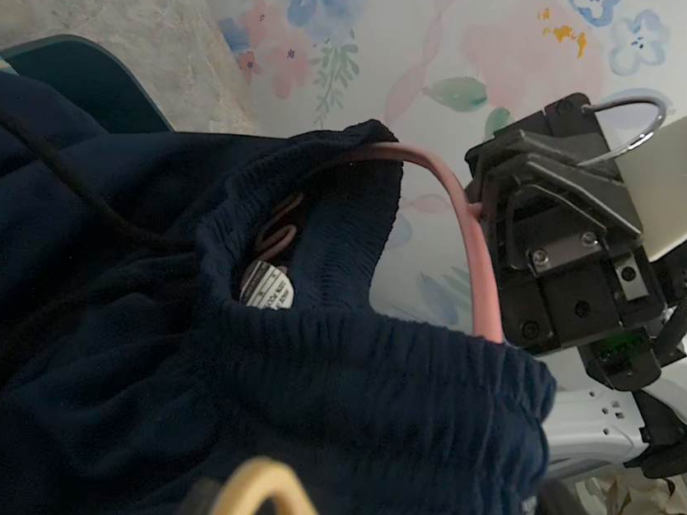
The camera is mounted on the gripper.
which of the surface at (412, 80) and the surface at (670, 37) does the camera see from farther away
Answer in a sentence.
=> In terms of distance to the camera, between the surface at (412, 80) and the surface at (670, 37) the larger belongs to the surface at (412, 80).
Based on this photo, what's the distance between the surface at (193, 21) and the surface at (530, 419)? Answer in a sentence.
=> Taking depth into account, the surface at (193, 21) and the surface at (530, 419) are 71.2 centimeters apart.
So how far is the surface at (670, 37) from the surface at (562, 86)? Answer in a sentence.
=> As the crow flies, the surface at (670, 37) to the surface at (562, 86) is 13.8 centimeters.
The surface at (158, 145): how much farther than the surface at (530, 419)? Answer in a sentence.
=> The front-to-back separation from the surface at (530, 419) back to the surface at (158, 145) is 15.7 centimeters.
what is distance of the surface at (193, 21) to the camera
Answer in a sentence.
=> From the lens, the surface at (193, 21) is about 71.1 centimeters away.
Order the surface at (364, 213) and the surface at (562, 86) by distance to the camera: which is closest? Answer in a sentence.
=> Checking the surface at (364, 213) against the surface at (562, 86), the one with less depth is the surface at (364, 213).
